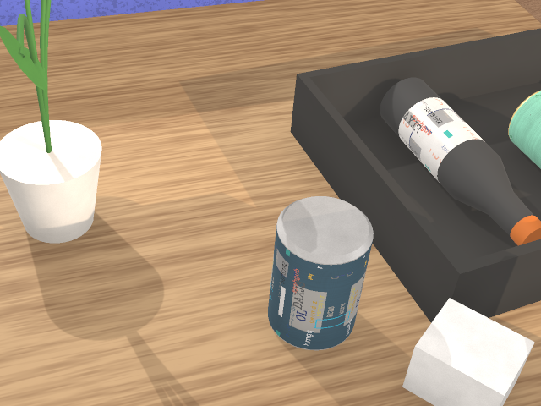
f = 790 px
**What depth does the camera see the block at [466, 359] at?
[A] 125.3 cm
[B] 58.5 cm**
[B]

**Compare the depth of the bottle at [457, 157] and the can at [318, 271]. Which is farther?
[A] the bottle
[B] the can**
[A]

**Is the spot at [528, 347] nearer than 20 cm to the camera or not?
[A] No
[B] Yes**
[A]

